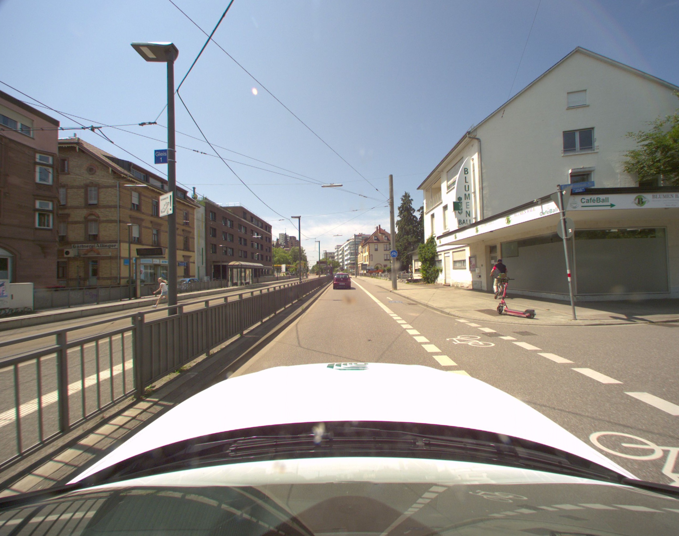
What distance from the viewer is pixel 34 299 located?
1092 cm

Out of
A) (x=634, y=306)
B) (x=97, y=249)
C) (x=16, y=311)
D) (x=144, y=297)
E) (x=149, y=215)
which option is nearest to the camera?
(x=634, y=306)

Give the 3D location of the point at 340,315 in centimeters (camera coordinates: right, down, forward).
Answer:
(-14, 172, 896)

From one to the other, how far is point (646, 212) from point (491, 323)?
275 inches

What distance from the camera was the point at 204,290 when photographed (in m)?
24.8

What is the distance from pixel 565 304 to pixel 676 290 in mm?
4548

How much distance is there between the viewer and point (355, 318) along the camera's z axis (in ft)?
27.0

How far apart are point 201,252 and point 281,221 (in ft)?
97.1

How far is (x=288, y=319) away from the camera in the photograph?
25.8 feet

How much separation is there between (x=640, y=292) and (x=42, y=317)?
881 inches

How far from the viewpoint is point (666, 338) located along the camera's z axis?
501 cm

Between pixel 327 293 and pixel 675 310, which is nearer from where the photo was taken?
pixel 675 310

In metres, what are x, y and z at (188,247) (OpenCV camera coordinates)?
(-23.53, -2.86, 38.40)

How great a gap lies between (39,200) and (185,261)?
18683 millimetres

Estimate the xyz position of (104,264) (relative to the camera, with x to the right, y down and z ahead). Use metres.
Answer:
(-25.08, -0.17, 26.52)

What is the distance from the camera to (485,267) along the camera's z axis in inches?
612

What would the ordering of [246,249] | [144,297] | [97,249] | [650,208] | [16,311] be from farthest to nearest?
1. [246,249]
2. [97,249]
3. [144,297]
4. [16,311]
5. [650,208]

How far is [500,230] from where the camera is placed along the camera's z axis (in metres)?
11.7

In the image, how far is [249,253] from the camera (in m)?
63.1

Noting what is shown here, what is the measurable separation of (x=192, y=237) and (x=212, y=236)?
6594mm

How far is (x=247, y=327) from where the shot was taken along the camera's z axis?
6.10 m

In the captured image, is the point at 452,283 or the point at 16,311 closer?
the point at 16,311

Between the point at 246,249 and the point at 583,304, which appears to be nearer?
the point at 583,304
